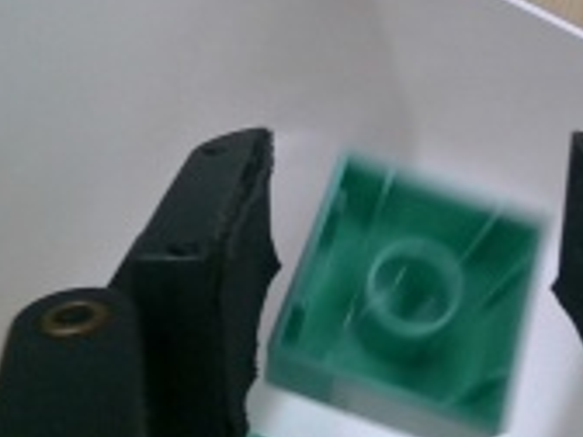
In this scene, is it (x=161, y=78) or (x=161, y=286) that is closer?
(x=161, y=286)

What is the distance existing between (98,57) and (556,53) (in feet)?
0.325

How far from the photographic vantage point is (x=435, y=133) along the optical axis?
0.219 m

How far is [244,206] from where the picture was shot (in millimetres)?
88

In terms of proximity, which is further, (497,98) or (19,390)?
(497,98)

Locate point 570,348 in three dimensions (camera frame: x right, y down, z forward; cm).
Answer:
(8.2, 3.8, 21.7)

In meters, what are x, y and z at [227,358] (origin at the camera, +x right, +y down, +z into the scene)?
(-0.006, 0.014, 0.080)

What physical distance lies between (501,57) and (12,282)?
0.122 metres

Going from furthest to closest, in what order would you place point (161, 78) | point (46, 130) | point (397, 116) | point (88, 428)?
point (397, 116) → point (161, 78) → point (46, 130) → point (88, 428)

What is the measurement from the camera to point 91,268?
0.196 meters

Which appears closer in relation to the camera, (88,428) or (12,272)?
(88,428)

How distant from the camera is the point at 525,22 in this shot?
0.161m

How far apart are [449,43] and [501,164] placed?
0.048 m

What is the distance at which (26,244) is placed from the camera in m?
0.166

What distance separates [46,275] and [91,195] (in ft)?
0.069

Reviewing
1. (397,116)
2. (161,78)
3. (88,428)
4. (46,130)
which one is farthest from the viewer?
(397,116)

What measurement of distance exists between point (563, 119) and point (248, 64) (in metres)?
0.080

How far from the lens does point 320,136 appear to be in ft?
0.738

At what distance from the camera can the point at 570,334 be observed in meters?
0.218

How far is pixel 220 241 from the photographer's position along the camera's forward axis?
0.079 metres

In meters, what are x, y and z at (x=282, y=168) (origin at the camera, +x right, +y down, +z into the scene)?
(-0.002, -0.015, 0.225)

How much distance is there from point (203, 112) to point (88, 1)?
0.188 ft

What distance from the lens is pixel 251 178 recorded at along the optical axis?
0.307 ft
